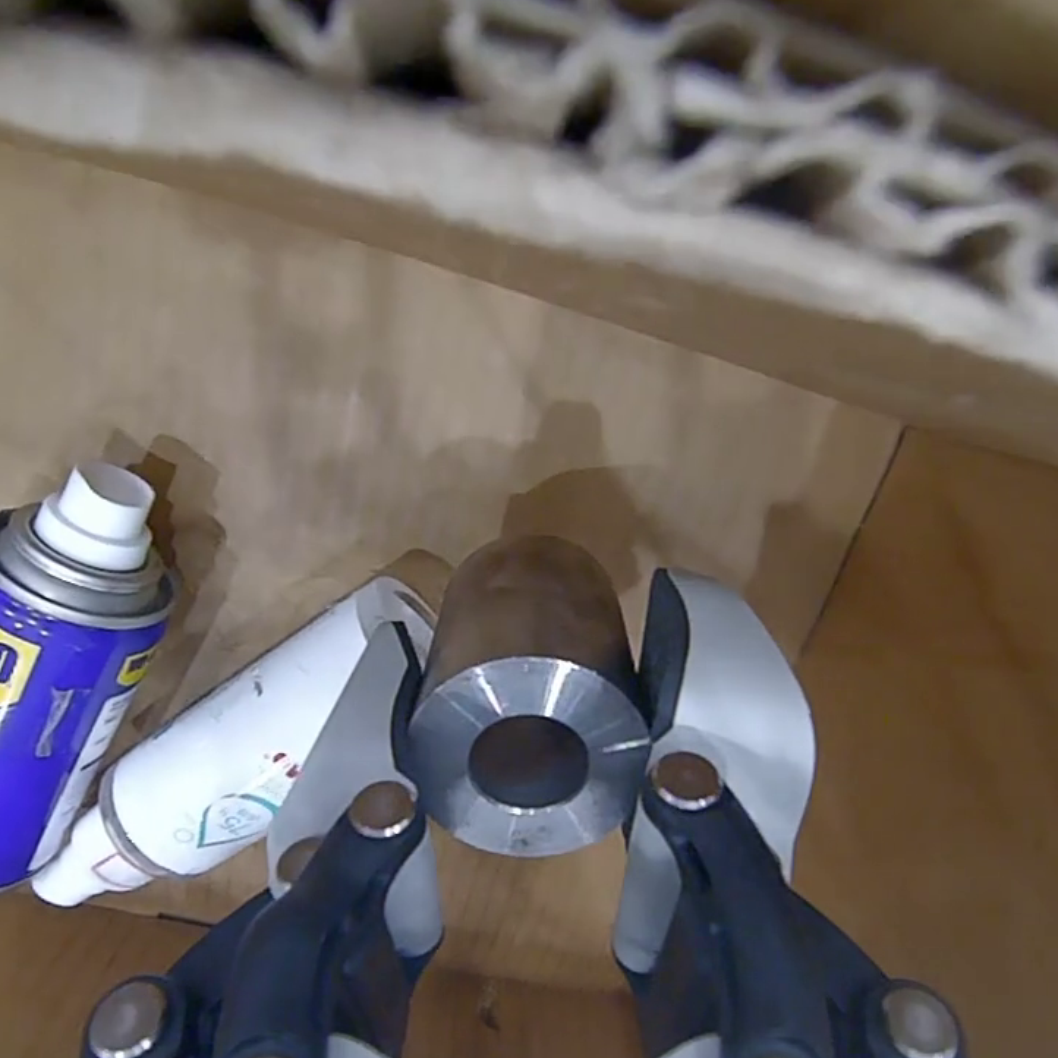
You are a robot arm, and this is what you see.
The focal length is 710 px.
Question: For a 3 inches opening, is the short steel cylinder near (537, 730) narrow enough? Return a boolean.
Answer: True

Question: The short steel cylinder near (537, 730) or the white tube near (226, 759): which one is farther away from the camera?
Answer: white tube

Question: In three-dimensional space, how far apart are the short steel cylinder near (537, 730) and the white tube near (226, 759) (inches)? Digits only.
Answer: 3.8

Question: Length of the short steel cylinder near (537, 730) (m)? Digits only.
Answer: 0.052

